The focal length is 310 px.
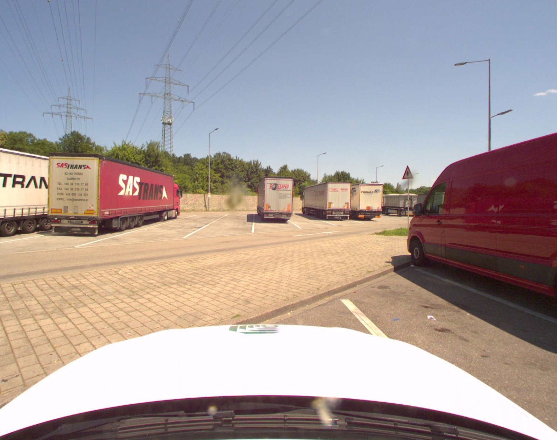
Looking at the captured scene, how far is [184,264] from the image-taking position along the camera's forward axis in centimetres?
739

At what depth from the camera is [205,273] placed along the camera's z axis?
646 cm

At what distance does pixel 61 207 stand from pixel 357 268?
14251 mm

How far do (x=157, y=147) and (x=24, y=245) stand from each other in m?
37.4

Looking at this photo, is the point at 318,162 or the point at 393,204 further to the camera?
the point at 318,162

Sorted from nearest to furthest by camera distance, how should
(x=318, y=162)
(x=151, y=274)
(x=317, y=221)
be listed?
(x=151, y=274) → (x=317, y=221) → (x=318, y=162)

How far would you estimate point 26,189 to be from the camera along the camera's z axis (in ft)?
47.2

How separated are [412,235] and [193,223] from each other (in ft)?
61.3

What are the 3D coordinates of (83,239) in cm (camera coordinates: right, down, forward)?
(-907, 92, 1352)

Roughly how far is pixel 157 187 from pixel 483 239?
21.5 m

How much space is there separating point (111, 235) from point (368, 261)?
12.9m

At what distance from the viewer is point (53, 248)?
436 inches

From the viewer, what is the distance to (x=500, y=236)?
5.40m

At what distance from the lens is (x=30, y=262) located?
26.4ft

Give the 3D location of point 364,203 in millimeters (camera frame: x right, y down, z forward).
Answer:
(8926, -1806, 33816)

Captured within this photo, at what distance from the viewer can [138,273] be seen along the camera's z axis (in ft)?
20.5

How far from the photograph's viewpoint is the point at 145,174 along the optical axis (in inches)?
801

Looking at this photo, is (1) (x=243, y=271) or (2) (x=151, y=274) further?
(1) (x=243, y=271)

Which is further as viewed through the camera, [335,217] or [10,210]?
[335,217]

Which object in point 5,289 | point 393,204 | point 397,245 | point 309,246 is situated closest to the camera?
point 5,289

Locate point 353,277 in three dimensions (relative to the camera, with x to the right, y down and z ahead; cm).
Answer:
(147, 113, 648)

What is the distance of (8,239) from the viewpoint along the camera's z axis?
1273cm

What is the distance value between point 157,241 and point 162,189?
1154 centimetres
